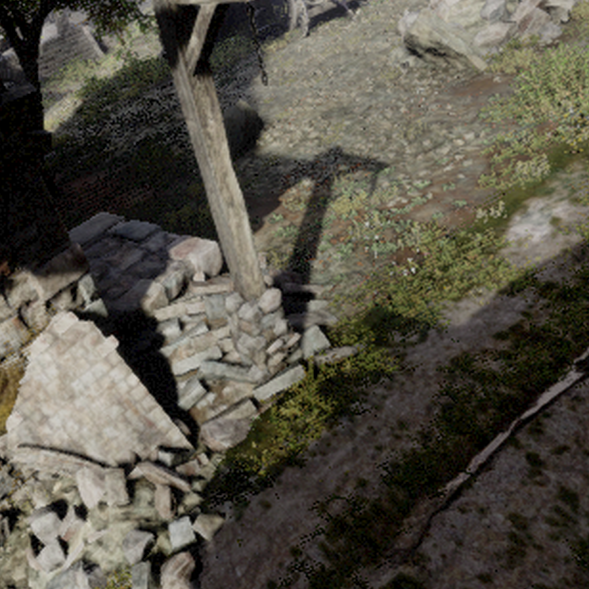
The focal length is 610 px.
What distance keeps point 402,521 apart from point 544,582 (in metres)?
1.27

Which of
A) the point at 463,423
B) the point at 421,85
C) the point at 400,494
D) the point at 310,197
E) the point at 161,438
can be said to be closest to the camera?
the point at 400,494

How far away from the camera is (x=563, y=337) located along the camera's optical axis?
7.39 metres

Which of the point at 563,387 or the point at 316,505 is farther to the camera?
the point at 563,387

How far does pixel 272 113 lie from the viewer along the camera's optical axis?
15.8 m

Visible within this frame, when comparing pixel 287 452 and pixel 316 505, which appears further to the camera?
pixel 287 452

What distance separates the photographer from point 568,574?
17.2ft

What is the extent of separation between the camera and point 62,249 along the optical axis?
7.03m

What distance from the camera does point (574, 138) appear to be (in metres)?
10.7

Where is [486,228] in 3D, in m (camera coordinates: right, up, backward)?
(2.64, 0.88, -9.44)

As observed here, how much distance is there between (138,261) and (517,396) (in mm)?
5774

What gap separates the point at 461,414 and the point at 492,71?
8919mm

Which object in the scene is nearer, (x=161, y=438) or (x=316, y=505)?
(x=316, y=505)

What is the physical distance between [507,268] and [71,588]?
6.46 metres

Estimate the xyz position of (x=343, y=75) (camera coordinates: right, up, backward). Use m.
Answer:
(1.05, 5.34, -16.24)

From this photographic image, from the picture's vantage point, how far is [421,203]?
10.4 m

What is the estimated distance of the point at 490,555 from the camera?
5.52 meters

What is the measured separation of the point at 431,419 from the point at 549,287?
242 cm

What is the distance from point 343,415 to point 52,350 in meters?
3.55

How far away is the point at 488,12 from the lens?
14.7 m

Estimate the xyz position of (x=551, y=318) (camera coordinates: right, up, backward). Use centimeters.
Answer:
(288, -32, -764)

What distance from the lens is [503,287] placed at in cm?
825

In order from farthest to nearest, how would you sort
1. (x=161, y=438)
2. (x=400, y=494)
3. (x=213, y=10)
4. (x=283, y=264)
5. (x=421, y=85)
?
1. (x=421, y=85)
2. (x=283, y=264)
3. (x=161, y=438)
4. (x=400, y=494)
5. (x=213, y=10)
